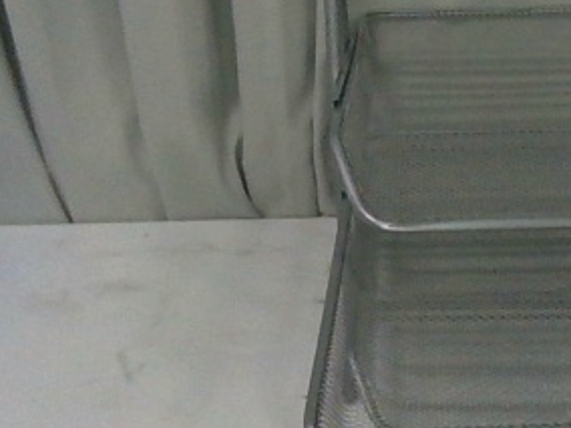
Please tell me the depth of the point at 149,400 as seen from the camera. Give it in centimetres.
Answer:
Estimated at 54.4 centimetres.
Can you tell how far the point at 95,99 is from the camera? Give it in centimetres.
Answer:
71.9 centimetres from the camera.
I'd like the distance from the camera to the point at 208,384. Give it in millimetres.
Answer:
I'd estimate 554 millimetres.
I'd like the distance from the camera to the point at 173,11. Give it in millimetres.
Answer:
Estimated at 649 millimetres.
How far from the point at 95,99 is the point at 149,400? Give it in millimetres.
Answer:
It comes to 291 millimetres.
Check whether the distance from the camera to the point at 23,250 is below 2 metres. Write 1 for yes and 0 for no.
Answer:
1
